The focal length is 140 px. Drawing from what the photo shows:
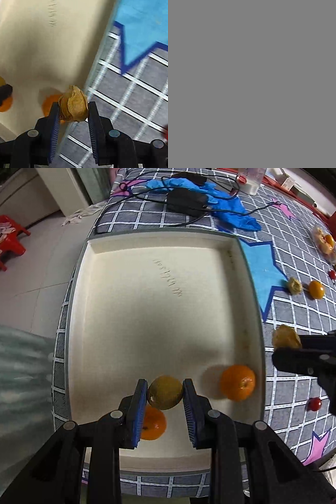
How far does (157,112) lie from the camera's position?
16.9 centimetres

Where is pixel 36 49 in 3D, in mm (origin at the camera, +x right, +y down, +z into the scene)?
(-71, -52, 204)

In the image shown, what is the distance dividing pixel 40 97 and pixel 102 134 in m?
0.15

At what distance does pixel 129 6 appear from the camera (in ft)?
0.56

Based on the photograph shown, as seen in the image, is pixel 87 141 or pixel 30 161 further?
pixel 87 141

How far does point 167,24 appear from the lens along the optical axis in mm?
158

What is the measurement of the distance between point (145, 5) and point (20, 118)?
0.26m

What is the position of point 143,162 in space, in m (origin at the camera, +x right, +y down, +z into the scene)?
(0.035, 0.047, 0.070)

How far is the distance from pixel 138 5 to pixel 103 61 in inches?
3.72

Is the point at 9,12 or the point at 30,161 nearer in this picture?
the point at 30,161

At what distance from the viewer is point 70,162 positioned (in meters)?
0.20

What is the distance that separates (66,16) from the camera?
18.9 centimetres

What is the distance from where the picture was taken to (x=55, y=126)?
0.09 metres

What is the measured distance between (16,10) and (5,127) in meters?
0.22

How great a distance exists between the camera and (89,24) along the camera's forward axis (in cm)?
18.2

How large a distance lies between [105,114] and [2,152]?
14.3 cm

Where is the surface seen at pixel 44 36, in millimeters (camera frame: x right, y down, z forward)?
(-59, -70, 199)

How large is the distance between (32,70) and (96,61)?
10.7 centimetres

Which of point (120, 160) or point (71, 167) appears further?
point (71, 167)

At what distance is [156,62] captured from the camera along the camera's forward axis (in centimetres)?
16.7

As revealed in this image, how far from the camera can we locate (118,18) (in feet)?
0.58
